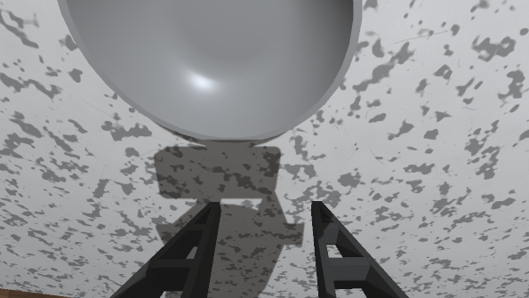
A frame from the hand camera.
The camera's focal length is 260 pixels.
You're trying to reach the bowl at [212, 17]. Move left or right? Answer in a sentence.
Answer: I'd say left.
how far in front of the tool tip is the surface at [436, 281], along the approach
Answer in a sentence.
Answer: It's 7.3 cm.
How big is the gap between the gripper tips and the surface at [405, 209]? Tell me briefly.
Answer: Something like 15.3 cm.
Determine if the end effector, advanced 5 cm along its pointing direction, would still be short of the bowl. Answer yes or no.
Answer: yes
Figure out whether the surface at [112, 0] lies left or right of the hand. Tell me briefly.
Answer: Left, as far as I can tell.
